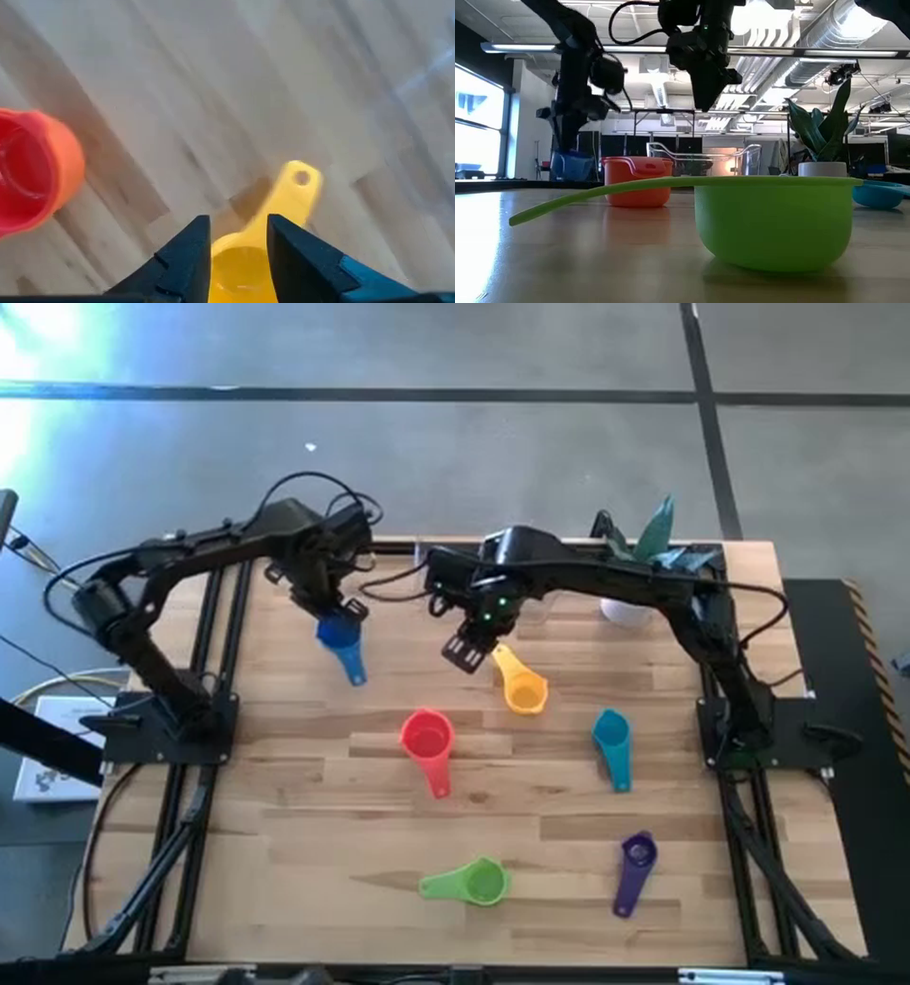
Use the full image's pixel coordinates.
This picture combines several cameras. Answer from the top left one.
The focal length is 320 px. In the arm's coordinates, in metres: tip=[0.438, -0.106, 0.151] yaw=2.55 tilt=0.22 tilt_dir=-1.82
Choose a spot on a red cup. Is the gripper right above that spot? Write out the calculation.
Red cup: at (2, 182)
Going straight down, the gripper lands at: (239, 166)
Error right in the picture: about -0.188 m
Error up in the picture: about -0.011 m
Picture right, in the arm's axes = (cos(yaw), sin(yaw)) = (cos(2.55), sin(2.55)) = (-0.830, 0.558)
Picture up, in the arm's axes = (-sin(yaw), cos(yaw)) = (-0.558, -0.830)
Move = error right * picture right + error up * picture up = -0.188 * (-0.830, 0.558) + (-0.011) * (-0.558, -0.830) = (0.162, -0.096) m
Goal = tip + move = (0.438, -0.106) + (0.162, -0.096) = (0.600, -0.202) m
Distance to move = sqrt(0.162^2 + (-0.096)^2) = 0.188 m
Lined up (within 0.02 m)? 0.188 >= 0.02, so no
